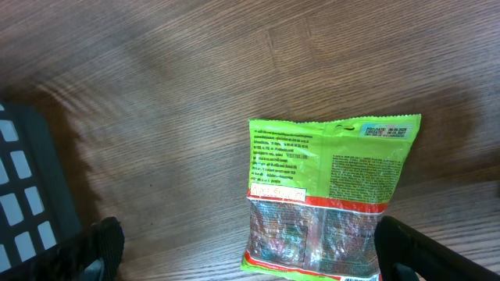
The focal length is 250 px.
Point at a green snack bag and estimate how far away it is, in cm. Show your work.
Position in the image: (325, 165)
Endpoints: (248, 191), (389, 199)
Apparent size = sqrt((389 - 248)**2 + (199 - 191)**2) = 141 px
Real size ~ 12.3 cm
Distance from the camera = focal length * real size / apparent size = 250 * 12.3 / 141 = 21.8 cm
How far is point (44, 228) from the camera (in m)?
0.24
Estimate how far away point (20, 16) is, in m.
0.27
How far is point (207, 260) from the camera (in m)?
0.28
